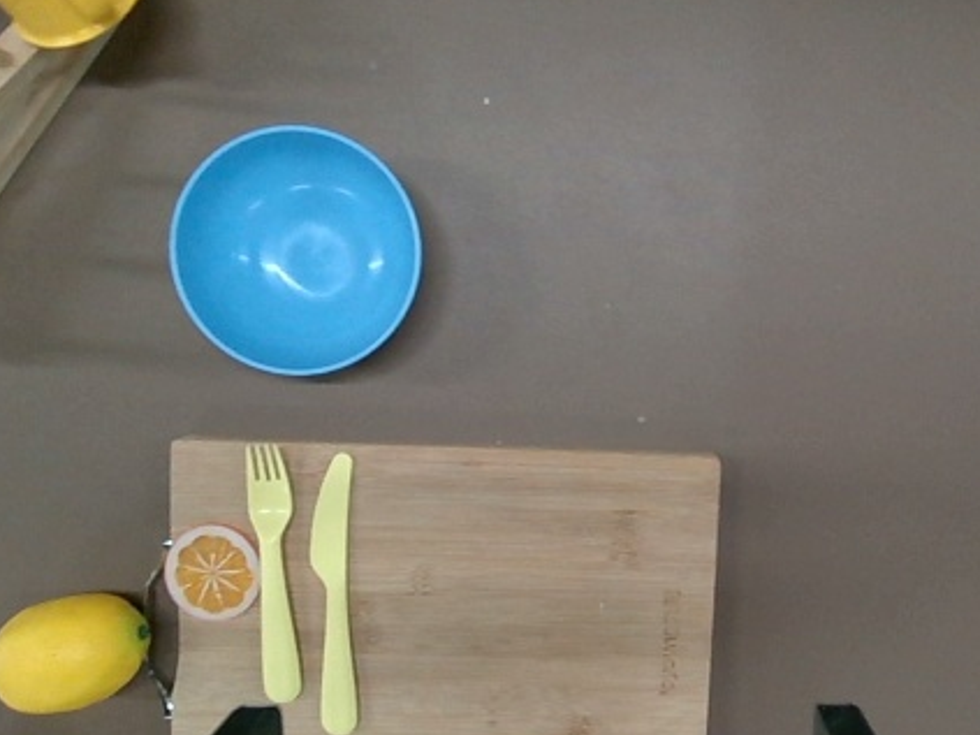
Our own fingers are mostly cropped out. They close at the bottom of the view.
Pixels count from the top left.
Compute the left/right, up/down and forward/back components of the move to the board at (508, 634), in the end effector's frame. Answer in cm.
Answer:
5.1 to the left, 12.3 down, 37.4 forward
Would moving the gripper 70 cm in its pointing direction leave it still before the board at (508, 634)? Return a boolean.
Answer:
False
